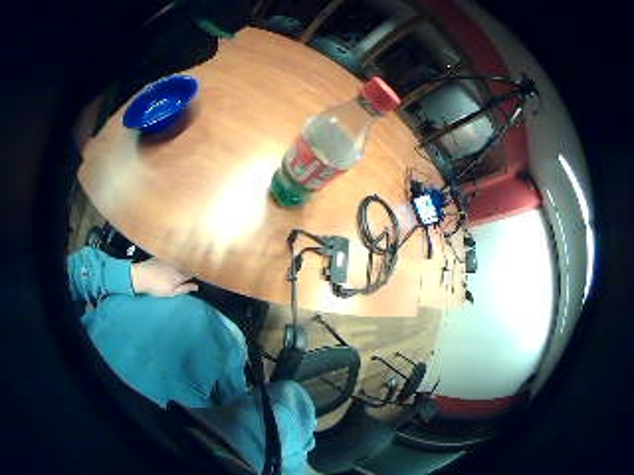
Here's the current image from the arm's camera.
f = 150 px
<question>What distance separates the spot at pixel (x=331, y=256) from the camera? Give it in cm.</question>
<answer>25.9</answer>
